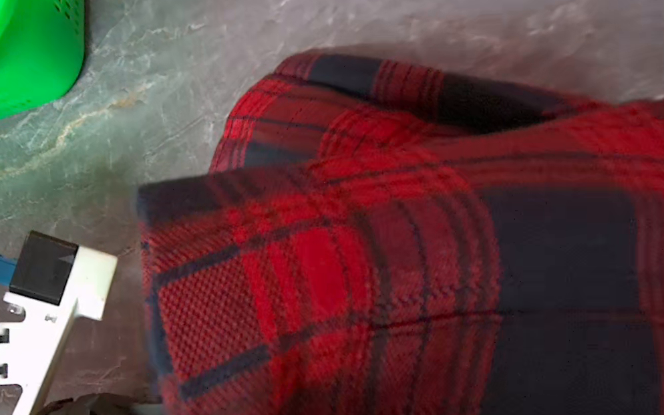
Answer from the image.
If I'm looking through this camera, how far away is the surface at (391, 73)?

24.5 cm.

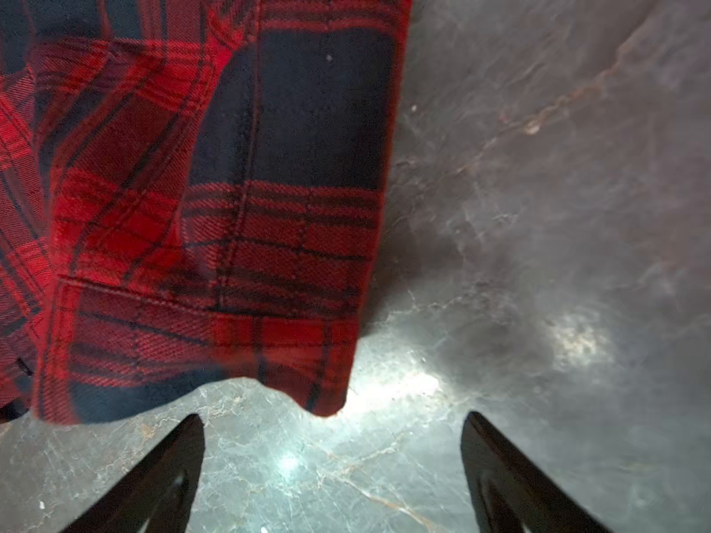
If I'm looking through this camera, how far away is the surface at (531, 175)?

10.9 cm.

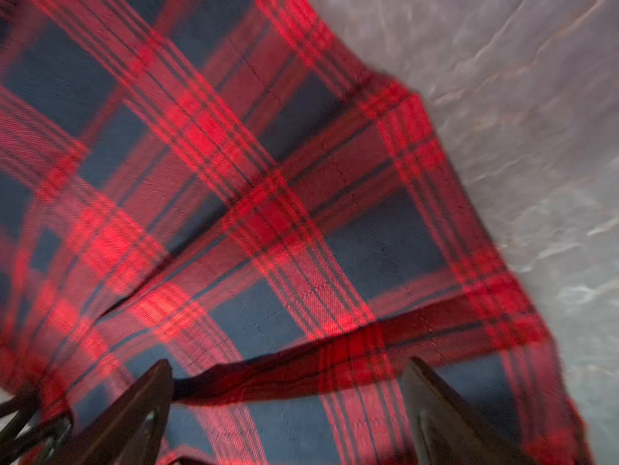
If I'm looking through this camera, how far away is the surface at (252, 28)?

12.9 cm.

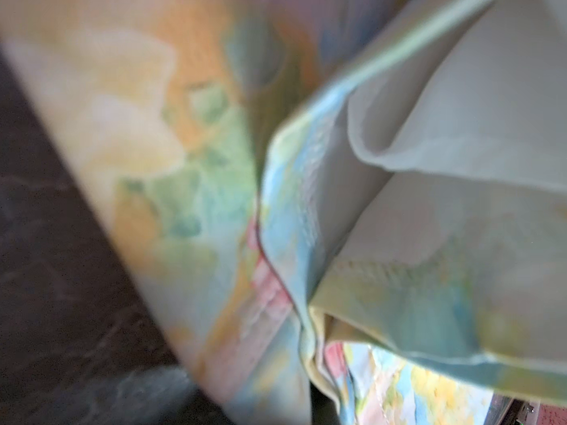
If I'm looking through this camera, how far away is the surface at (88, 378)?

6.3 cm.

